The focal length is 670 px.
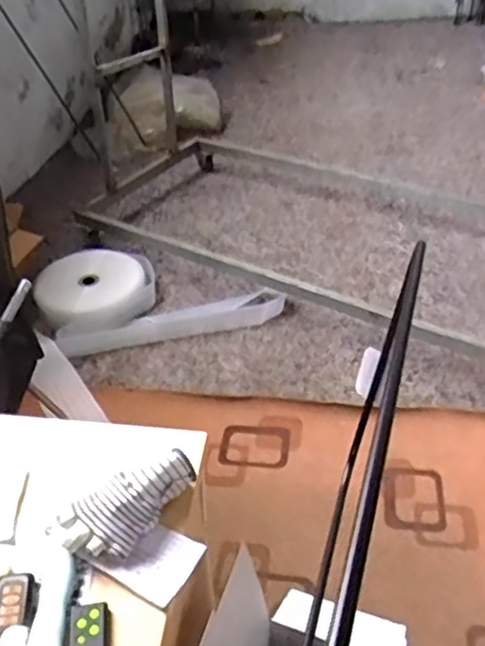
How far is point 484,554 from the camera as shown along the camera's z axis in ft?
4.831

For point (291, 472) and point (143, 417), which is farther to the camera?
point (143, 417)

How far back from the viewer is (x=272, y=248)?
251.5 cm

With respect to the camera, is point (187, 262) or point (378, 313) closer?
point (378, 313)

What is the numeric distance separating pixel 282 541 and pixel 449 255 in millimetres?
1343

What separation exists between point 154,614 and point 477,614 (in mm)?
951

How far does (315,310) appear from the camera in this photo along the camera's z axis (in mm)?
2152

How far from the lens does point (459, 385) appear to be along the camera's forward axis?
1.869 metres

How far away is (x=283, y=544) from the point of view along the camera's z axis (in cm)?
156.4

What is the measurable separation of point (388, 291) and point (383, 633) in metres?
1.432

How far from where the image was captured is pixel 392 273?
234.3 cm

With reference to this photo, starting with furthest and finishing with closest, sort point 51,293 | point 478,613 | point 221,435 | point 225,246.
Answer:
point 225,246, point 51,293, point 221,435, point 478,613

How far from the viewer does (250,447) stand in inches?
69.53

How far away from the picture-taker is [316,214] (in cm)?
274.8

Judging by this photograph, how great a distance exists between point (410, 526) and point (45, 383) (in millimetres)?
1028

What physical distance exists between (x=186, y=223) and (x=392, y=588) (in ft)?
5.597

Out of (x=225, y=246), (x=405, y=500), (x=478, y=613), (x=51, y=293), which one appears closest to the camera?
(x=478, y=613)

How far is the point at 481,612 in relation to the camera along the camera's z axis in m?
1.366

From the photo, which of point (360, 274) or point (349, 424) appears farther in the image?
point (360, 274)

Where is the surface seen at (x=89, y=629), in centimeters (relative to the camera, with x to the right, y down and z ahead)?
(-14.5, 29.1, 63.2)

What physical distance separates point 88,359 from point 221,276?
1.873ft

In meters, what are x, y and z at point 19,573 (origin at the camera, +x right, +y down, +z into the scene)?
(-0.230, 0.258, 0.682)

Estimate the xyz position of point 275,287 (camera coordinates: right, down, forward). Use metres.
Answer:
(0.106, -0.118, 2.167)
